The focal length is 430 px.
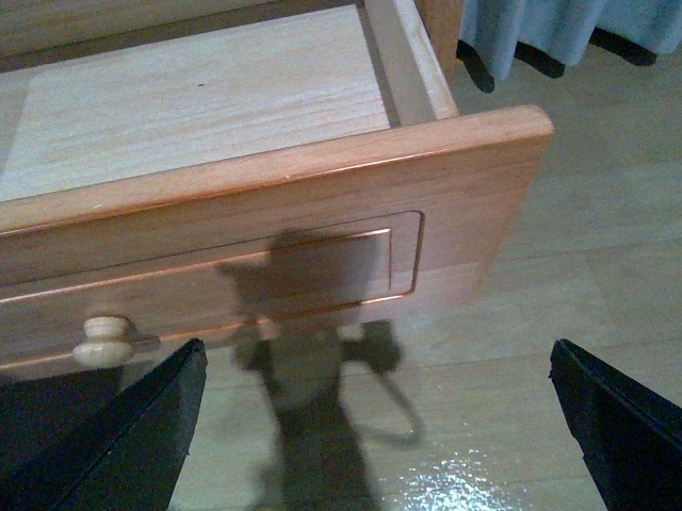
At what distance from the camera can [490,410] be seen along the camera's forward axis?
1.611 feet

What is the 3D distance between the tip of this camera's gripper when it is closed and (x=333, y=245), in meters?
0.079

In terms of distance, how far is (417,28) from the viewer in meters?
0.211

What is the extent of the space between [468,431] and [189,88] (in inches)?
17.64

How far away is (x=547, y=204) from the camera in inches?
24.16

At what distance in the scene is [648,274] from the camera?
54.6 centimetres

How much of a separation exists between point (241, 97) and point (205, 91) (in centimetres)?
3.0

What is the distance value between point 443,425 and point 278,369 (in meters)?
0.211

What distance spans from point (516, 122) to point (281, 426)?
0.459 metres

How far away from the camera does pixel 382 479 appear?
470 mm

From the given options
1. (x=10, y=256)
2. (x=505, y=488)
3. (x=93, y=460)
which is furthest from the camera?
(x=505, y=488)

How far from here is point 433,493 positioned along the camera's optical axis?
18.10 inches

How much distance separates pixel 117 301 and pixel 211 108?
16.9 centimetres

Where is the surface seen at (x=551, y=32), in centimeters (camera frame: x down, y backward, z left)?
(-37.0, -67.9, -34.0)

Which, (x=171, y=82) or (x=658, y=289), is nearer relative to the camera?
(x=171, y=82)

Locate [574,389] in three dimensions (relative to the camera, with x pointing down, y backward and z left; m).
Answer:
(0.028, -0.090, -0.050)

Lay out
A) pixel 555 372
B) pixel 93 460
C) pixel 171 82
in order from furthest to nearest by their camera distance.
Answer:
pixel 171 82 → pixel 555 372 → pixel 93 460

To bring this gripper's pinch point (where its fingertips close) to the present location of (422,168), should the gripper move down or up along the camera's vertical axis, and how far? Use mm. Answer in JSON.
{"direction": "up", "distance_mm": 53}

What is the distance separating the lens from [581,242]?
0.579m

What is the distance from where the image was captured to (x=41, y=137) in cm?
30.4

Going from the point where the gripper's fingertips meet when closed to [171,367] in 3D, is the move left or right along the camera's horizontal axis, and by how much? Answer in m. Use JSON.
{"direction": "left", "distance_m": 0.043}

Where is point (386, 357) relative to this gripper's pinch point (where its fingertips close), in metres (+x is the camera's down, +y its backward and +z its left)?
(0.099, -0.432, -0.048)

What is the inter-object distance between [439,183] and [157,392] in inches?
4.36

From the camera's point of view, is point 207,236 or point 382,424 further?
point 382,424

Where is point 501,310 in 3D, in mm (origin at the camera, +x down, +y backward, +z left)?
(64, -545, -206)

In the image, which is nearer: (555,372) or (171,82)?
(555,372)

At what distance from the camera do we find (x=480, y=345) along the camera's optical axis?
52.7cm
